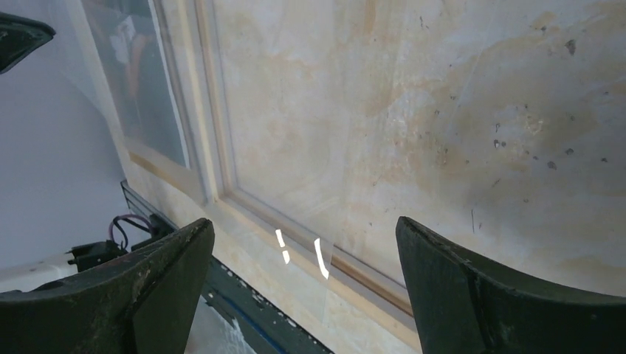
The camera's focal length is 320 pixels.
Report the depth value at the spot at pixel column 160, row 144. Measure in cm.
45.4 cm.
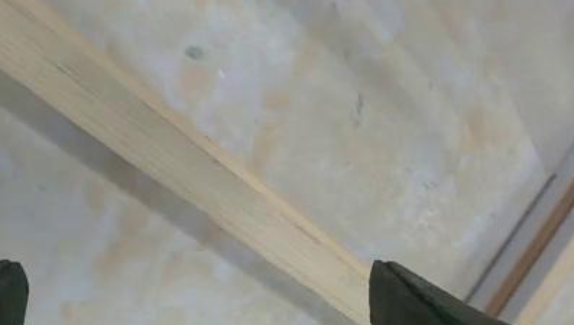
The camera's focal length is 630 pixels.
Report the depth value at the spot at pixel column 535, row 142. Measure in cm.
29.1 cm.
